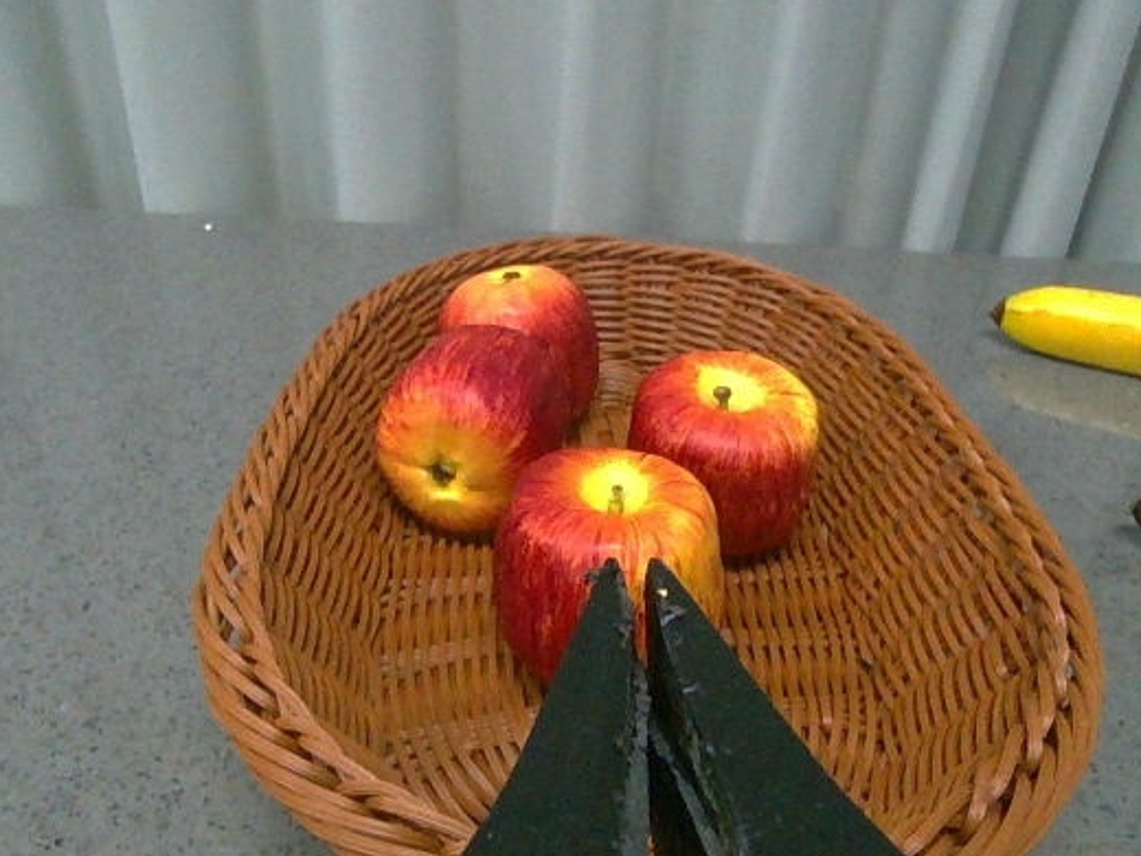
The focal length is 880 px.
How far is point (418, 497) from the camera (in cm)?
30.9
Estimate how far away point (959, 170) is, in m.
0.62
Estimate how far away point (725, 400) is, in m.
0.30
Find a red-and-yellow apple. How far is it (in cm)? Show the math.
Position in the image: (477, 404)
Edge pixels: (404, 501), (538, 338)
Span in the image = √((538 − 404)² + (501 − 338)²) = 211 px
True span ≈ 7.6 cm
Depth = focal length × true span / span in the image = 880 × 7.6 / 211 = 31.7 cm
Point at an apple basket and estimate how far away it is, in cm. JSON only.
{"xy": [920, 631], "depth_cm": 26.3}
